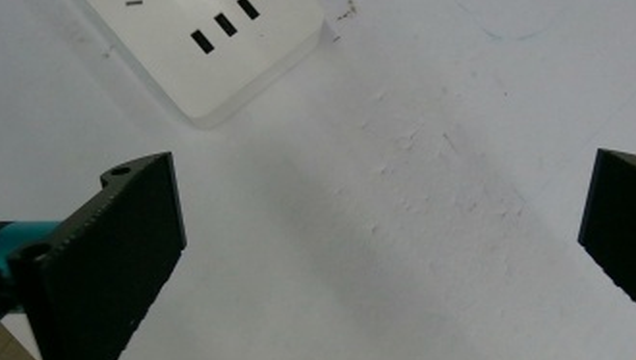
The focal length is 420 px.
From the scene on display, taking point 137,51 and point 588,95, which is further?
point 588,95

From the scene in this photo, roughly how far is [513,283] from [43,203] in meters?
0.259

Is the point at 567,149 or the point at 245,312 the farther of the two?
the point at 567,149

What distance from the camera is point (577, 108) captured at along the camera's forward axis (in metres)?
0.252

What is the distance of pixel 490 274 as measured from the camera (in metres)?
0.240

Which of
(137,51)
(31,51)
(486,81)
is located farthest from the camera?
(486,81)

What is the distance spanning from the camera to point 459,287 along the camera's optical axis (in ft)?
0.781

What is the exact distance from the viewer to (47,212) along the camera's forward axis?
0.216 metres

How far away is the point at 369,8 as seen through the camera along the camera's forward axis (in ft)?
0.790

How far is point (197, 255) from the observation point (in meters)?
0.223

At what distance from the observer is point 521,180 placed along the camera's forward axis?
0.806 ft

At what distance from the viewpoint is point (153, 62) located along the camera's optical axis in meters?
0.198

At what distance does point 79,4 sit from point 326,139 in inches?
5.84

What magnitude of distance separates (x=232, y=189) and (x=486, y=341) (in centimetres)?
16.8

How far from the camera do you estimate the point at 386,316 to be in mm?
232

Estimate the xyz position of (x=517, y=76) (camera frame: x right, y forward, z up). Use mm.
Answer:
(123, 249, 64)

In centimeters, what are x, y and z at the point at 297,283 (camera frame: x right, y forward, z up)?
(-1.1, 22.8, -5.6)

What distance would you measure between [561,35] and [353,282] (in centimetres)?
20.1

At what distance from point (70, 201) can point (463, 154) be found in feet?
0.702

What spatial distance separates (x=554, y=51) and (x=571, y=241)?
0.119 metres

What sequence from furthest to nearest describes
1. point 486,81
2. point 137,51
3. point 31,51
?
point 486,81
point 31,51
point 137,51

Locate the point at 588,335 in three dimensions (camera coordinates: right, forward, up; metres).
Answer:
(0.163, 0.245, -0.094)
